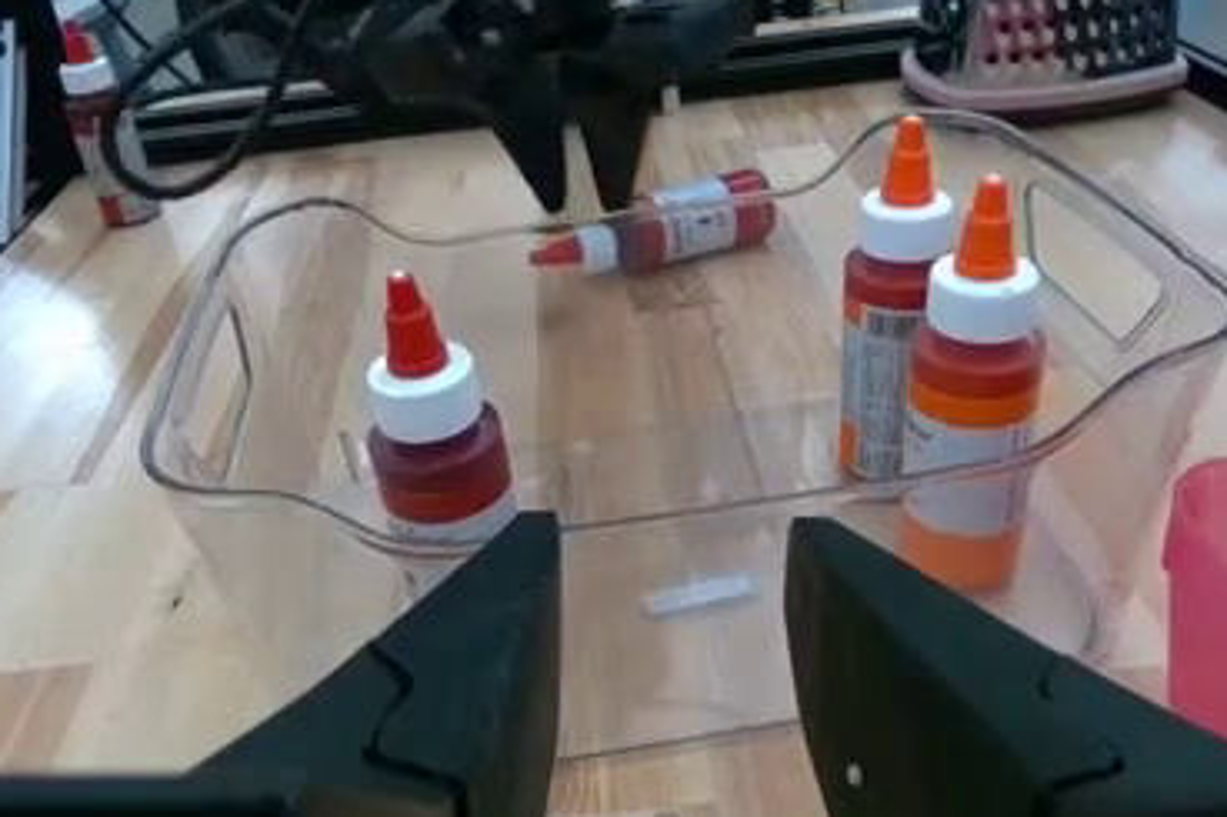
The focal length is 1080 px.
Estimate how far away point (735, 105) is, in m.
0.734
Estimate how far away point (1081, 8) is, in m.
0.614
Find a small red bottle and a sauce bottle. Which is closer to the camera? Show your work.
Small red bottle: pixel (435, 441), depth ~ 25.6 cm
Sauce bottle: pixel (911, 208), depth ~ 30.8 cm
Depths: 25.6 < 30.8
Closer: small red bottle
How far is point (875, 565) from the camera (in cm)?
9.0
